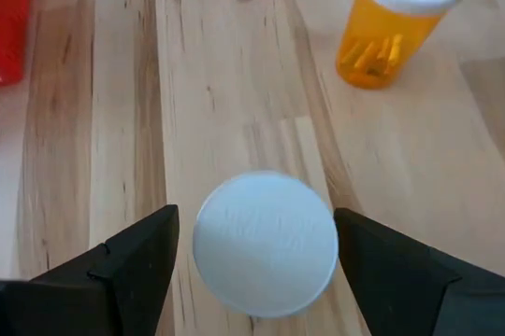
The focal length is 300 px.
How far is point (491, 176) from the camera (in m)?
0.157
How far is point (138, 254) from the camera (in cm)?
7.2
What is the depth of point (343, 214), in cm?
10.1
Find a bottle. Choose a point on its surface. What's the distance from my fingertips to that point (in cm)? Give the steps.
Where the fingertips would meet: at (261, 223), depth ≈ 11.0 cm
Bottle: at (265, 244), depth ≈ 8.8 cm
Forward = object depth - fingertip depth = 8.8 - 11.0 = -2.2 cm
Right of the fingertips ≈ -0.1 cm
Down from the fingertips ≈ 0.2 cm
Total distance = sqrt(forward^2 + right^2 + down^2) = sqrt((-2.2)^2 + (-0.1)^2 + 0.2^2) = 2.2 cm
